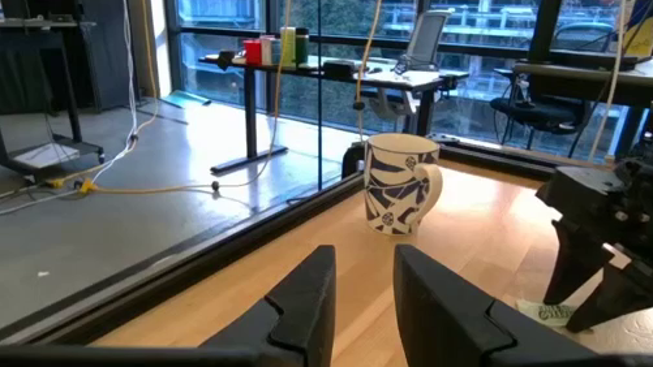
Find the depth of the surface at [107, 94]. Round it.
around 400 centimeters
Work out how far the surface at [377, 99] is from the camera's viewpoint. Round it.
around 246 centimeters
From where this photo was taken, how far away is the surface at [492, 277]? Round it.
around 45 centimeters
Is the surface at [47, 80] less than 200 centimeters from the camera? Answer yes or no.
no
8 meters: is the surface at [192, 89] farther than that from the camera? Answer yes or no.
no
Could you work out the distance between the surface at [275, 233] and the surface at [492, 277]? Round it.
around 24 centimeters
